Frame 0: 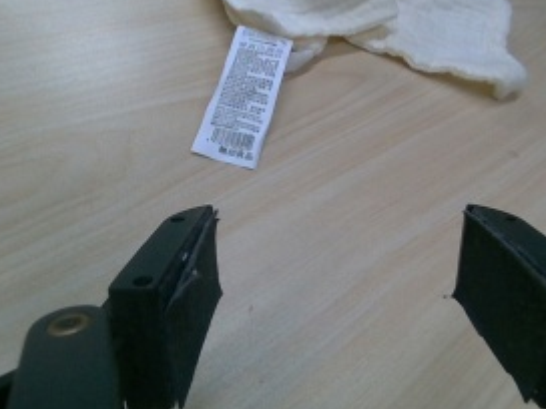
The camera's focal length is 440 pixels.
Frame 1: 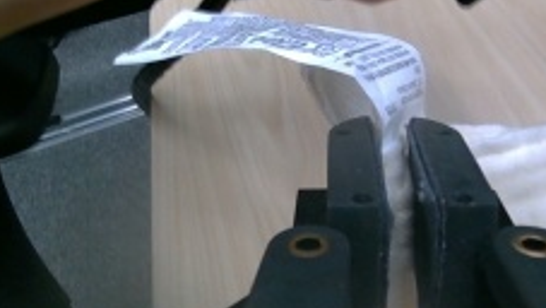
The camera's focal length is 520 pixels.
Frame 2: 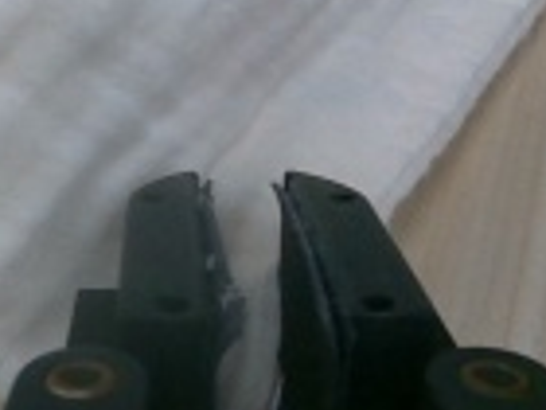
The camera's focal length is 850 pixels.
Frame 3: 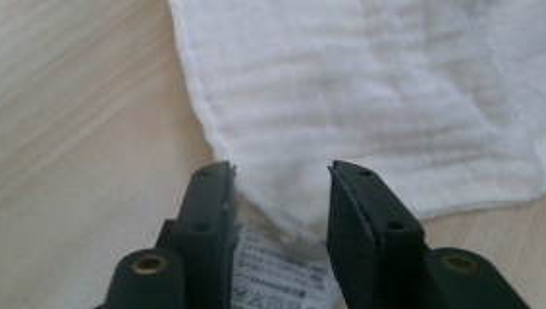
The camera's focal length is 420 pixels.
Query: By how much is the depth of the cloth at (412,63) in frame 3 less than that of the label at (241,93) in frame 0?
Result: 63 mm
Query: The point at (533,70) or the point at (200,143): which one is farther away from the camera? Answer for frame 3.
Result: the point at (533,70)
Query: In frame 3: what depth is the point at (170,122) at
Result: 137 mm
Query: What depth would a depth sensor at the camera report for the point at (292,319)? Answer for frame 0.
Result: 156 mm
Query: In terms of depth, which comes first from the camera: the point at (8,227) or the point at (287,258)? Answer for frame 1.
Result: the point at (287,258)
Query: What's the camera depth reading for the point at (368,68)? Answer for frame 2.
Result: 119 mm
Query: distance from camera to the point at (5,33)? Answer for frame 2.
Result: 94 mm
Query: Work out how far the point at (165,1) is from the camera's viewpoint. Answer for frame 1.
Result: 404 mm
